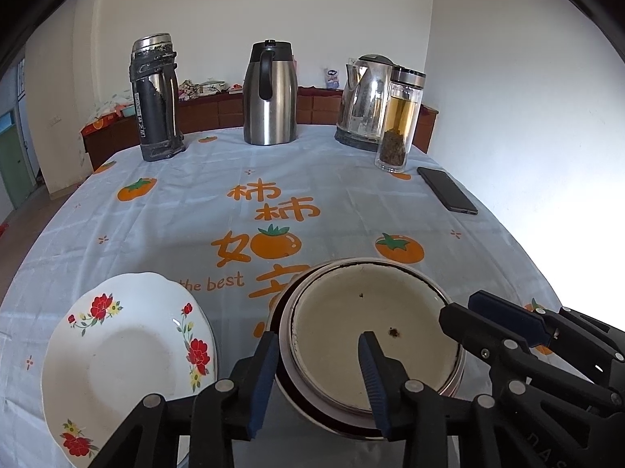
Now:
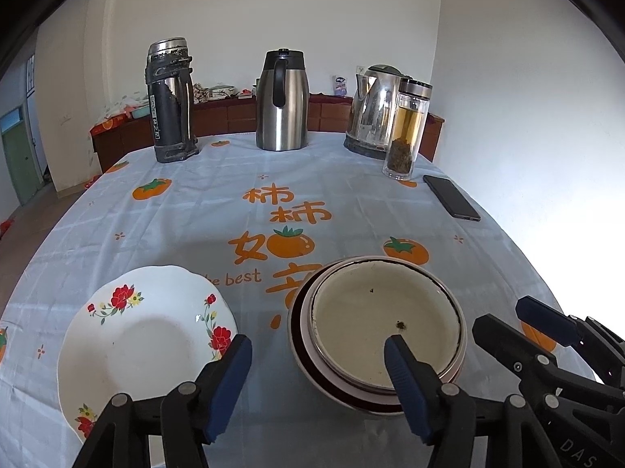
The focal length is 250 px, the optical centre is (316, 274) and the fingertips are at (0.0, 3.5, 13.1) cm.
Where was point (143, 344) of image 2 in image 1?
[122, 356]
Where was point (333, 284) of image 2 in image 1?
[317, 290]
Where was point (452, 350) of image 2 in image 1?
[448, 362]
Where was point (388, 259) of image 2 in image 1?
[379, 262]
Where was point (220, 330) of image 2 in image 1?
[197, 343]
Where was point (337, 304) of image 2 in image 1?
[322, 311]
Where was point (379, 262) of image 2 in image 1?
[368, 265]
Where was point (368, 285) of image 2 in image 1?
[357, 290]
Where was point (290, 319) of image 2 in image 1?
[269, 329]
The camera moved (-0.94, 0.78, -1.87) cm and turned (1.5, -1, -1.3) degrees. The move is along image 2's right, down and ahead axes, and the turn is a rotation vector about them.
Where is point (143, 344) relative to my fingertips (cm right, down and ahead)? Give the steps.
In image 1: (122, 356)
Lens distortion: too large to triangulate
Depth ≈ 17.5 cm
Right of the camera ≈ -15.3 cm
Down from the camera ≈ 6.2 cm
From the fingertips = (right, down, depth) - fingertips = (-15.3, 6.2, 17.5) - (0.0, 3.5, 13.1) = (-15.3, 2.7, 4.4) cm
Between the fingers? no
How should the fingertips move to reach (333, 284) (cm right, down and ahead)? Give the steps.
In image 1: (317, 290)
Lens distortion: small
With the camera's turn undone = (317, 290) rotated by (-1.5, 1, 1.3) degrees = (321, 297)
Parallax in y = 297 - 284 = 13 px
Pixels from centre = 297 - 274 = 23 px
Depth = (focal length * move down - pixels from centre * move ahead) / parallax = (250 * 0.78 - 23 * (-1.87)) / 13 = (195 - (-43.01)) / 13 = 238.01 / 13 = 18.3 cm
Right of the camera = (x - centre x) * depth / focal length = (333 - 316) * 18.3 / 250 = 1.2 cm
Down from the camera = (y - centre y) * depth / focal length = (284 - 274) * 18.3 / 250 = 0.7 cm
From the fingertips = (right, down, depth) - fingertips = (1.2, 0.7, 18.3) - (0.0, 3.5, 13.1) = (1.2, -2.8, 5.2) cm
Between the fingers? no
